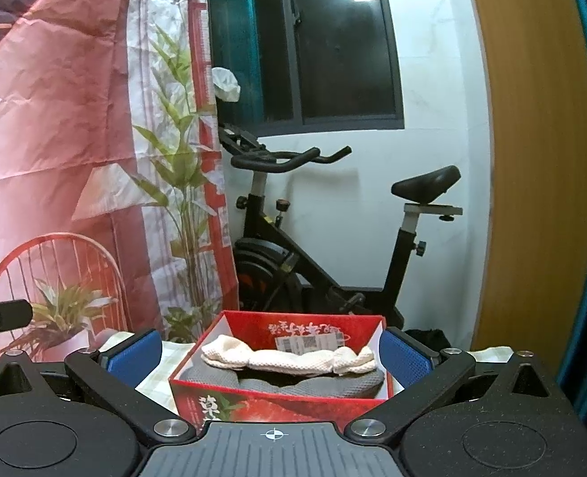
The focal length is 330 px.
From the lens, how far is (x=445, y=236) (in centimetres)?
132.5

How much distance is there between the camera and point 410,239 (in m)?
1.103

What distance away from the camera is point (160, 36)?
0.847m

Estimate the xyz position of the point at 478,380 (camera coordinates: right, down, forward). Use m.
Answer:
(0.051, 0.037, 0.075)

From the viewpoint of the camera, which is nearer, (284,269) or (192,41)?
(192,41)

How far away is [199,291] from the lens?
1111 mm

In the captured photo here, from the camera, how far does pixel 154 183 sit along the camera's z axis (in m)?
0.907

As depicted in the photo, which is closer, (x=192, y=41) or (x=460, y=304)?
(x=192, y=41)

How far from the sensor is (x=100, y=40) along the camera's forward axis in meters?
0.653

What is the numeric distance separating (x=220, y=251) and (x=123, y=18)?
34.22 inches

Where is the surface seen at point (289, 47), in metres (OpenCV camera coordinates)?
(-0.004, -0.964, 1.498)

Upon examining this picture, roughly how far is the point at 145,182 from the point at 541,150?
40.46 inches

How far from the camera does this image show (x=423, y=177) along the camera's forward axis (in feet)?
3.286

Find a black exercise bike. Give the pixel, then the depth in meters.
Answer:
[308,267], 1.294 meters

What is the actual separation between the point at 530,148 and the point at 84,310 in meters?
1.130

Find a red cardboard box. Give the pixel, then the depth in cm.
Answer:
(250, 404), 40.1 cm

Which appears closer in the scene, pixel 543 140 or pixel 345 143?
pixel 543 140

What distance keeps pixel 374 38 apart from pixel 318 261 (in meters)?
1.104

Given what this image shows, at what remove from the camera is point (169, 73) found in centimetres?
91.0
